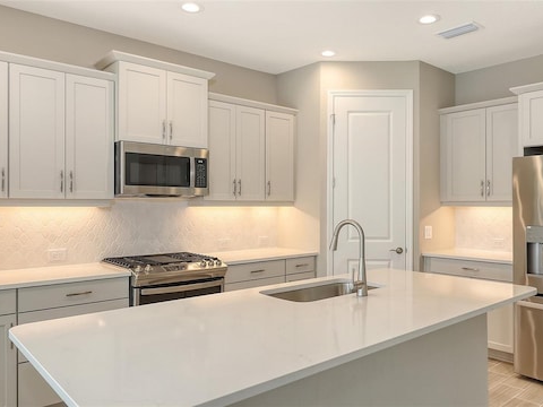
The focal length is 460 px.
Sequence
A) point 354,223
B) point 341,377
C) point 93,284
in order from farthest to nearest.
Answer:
point 93,284, point 354,223, point 341,377

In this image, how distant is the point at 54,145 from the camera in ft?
10.4

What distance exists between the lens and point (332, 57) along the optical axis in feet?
13.7

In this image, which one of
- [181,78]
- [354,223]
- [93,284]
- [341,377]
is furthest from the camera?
[181,78]

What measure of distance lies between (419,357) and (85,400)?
1461 mm

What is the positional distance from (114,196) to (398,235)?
2.51 metres

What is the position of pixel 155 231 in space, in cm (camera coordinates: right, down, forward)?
(-98, 24, 397)

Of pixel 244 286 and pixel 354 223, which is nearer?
pixel 354 223

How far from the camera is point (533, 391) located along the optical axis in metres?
3.22

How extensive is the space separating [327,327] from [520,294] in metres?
1.17

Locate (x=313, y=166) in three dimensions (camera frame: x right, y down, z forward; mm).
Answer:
(414, -356, 4388)

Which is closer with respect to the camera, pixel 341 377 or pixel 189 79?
pixel 341 377

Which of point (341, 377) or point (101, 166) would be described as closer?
point (341, 377)

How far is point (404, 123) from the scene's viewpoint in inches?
167

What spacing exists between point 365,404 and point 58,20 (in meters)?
3.37

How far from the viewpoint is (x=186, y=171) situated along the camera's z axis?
3724 millimetres

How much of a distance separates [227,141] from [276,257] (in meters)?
1.11

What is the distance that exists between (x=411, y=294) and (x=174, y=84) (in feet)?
8.12

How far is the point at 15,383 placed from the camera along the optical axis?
9.26ft

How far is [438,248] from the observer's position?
14.6 ft

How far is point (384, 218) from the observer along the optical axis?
168 inches

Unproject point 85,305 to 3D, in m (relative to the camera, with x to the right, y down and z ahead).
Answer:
(-1.19, 0.66, 3.03)

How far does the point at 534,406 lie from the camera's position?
9.82ft
